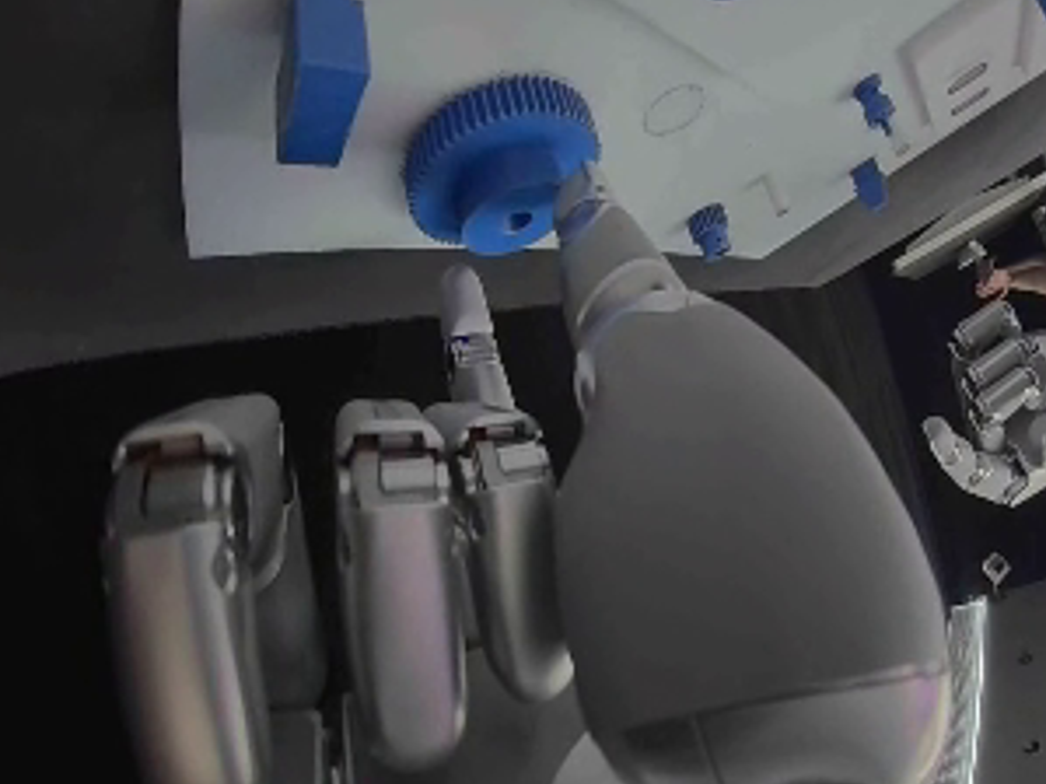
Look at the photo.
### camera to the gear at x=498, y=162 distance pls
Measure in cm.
12.0 cm

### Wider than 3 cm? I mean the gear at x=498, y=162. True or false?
True

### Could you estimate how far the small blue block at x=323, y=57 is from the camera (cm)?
6.1 cm

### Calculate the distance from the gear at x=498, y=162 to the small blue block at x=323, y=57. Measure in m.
0.062 m

